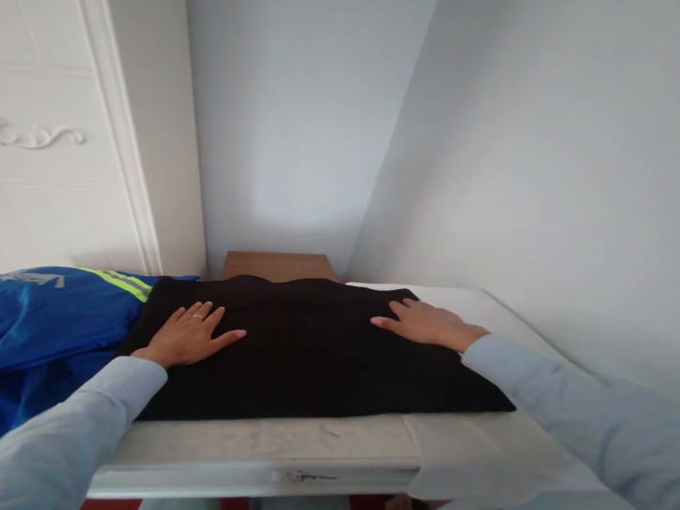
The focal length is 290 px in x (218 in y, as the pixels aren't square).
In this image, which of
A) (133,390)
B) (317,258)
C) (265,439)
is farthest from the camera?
(317,258)

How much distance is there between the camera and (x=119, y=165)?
21.33 inches

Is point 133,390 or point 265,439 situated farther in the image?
point 265,439

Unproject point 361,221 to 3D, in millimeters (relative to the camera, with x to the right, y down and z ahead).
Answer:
(91, -212, 1477)

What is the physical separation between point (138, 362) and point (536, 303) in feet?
2.362

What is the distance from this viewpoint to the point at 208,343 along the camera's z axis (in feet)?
1.261

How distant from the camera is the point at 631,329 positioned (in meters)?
0.594

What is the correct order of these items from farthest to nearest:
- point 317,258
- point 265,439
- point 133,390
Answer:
point 317,258, point 265,439, point 133,390

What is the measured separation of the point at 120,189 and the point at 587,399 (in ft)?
2.721

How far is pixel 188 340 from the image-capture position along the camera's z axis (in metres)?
0.371

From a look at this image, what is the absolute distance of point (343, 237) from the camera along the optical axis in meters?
1.487

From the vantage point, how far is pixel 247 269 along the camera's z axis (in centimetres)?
106.8

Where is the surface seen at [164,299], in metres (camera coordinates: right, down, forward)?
(-0.319, 0.107, 0.475)

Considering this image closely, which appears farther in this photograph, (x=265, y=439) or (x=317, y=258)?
(x=317, y=258)

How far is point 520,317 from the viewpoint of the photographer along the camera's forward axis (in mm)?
652

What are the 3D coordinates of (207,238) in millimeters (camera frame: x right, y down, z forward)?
(-626, -105, 1294)

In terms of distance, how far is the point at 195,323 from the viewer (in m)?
0.419

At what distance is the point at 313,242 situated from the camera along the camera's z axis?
144.5 centimetres

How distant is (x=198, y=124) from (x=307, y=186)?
1.709ft

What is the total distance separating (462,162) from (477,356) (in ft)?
2.448

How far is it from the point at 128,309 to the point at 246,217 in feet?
3.107

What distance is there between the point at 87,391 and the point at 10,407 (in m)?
0.097
